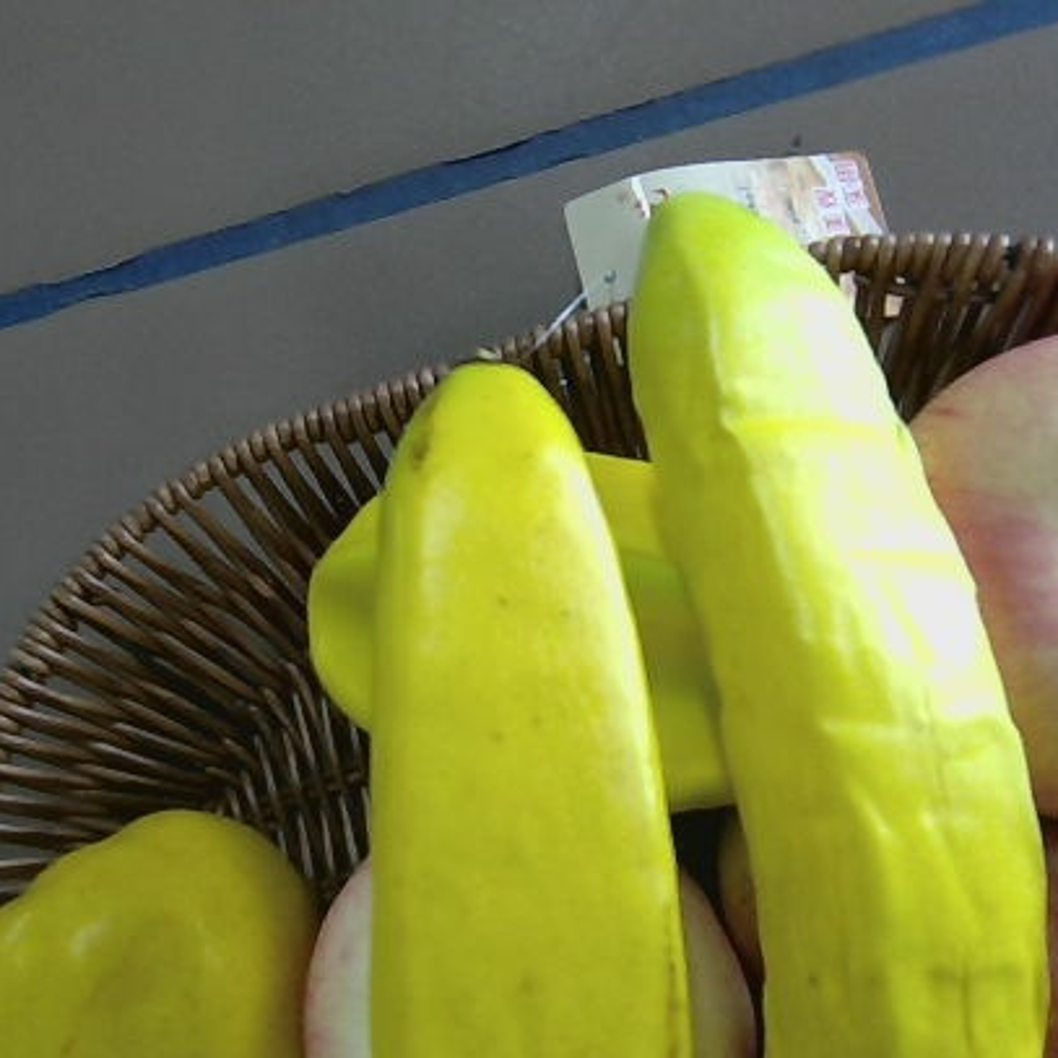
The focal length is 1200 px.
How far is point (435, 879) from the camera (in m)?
0.132
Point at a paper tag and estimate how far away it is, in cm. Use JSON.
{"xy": [820, 196], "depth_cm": 27.8}
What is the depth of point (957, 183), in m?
0.277
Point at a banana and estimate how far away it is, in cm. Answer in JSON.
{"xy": [531, 1015], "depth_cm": 12.7}
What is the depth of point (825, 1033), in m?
0.162
